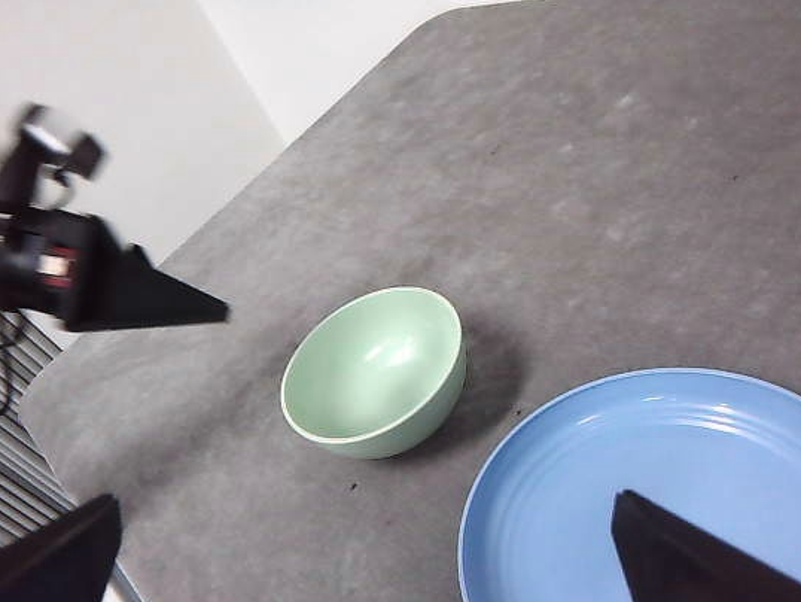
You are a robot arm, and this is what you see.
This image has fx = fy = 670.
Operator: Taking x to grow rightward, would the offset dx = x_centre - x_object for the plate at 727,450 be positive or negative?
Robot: negative
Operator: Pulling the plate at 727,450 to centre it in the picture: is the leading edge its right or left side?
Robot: left
